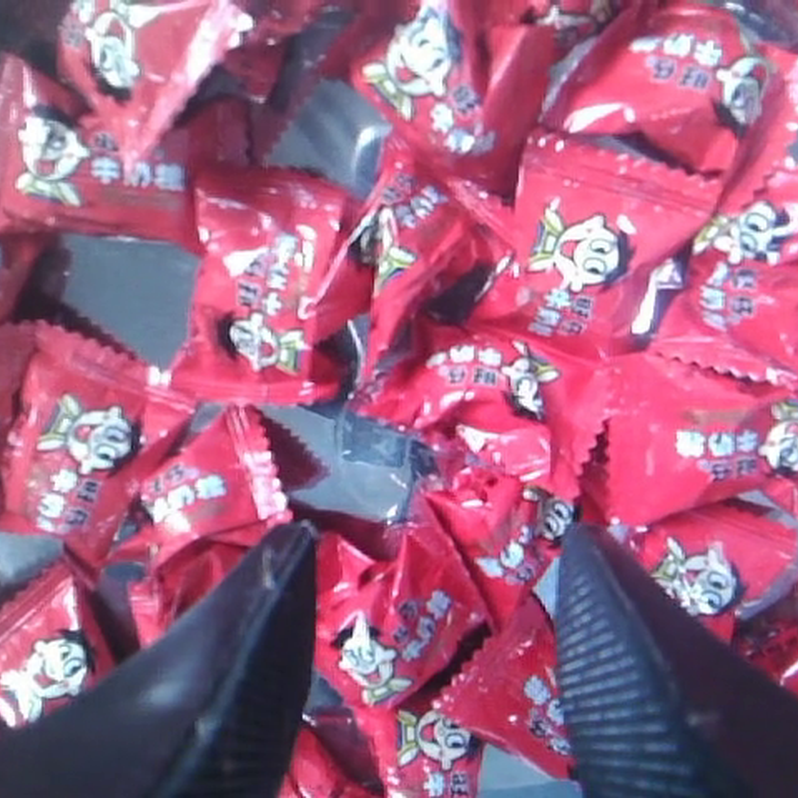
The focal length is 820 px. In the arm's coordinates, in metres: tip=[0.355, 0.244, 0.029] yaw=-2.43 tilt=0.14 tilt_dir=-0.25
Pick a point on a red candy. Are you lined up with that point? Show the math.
Red candy: pixel (39, 652)
Spot straight below the gripper: (450, 514)
Offset right in the picture ≈ -0.078 m
Offset up in the picture ≈ -0.033 m
Picture right, in the arm's axes = (cos(yaw), sin(yaw)) = (cos(-2.43), sin(-2.43)) = (-0.757, -0.653)
Picture up, in the arm's axes = (-sin(yaw), cos(yaw)) = (0.653, -0.757)
Move = offset right × picture right + offset up × picture up = -0.078 × (-0.757, -0.653) + (-0.033) × (0.653, -0.757) = (0.037, 0.076) m
Goal = tip + move = (0.355, 0.244) + (0.037, 0.076) = (0.392, 0.320) m
Distance to move = √(0.037² + 0.076²) = 0.085 m
Lined up (within 0.02 m)? 0.085 ≥ 0.02, so no
